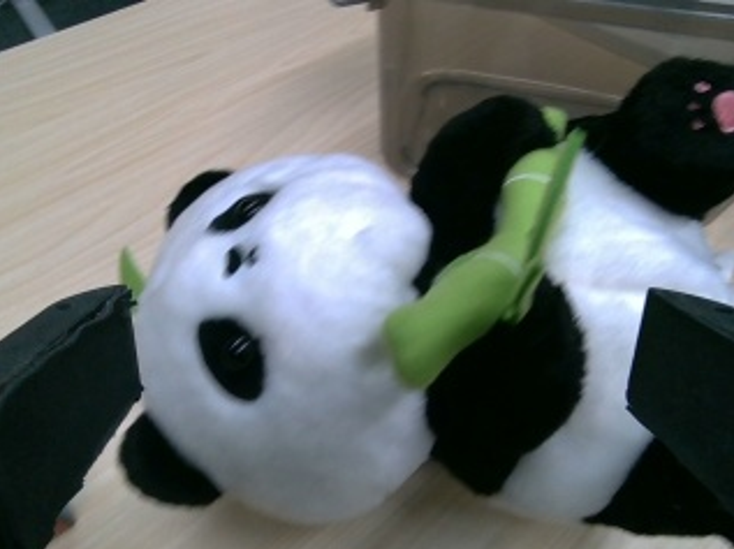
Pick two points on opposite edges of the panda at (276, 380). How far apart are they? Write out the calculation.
Actual size ≈ 12.6 cm
Opposite edges: (276, 160), (276, 517)
Size in pixels = 517 − 160 = 357 px
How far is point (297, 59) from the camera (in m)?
0.400
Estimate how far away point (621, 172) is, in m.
0.170
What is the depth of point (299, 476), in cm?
14.8
